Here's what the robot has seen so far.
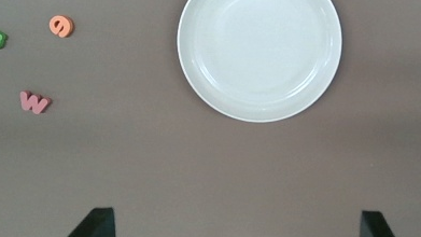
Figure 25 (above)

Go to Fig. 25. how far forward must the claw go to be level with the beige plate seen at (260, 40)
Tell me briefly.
0.368 meters in the pointing direction.
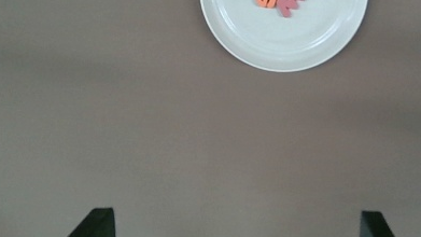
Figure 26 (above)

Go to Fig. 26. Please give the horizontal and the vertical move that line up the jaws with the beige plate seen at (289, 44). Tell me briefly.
Approximately 0.040 meters right and 0.047 meters up.
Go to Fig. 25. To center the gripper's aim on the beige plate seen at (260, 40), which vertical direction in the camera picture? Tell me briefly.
Up in the wrist-cam view.
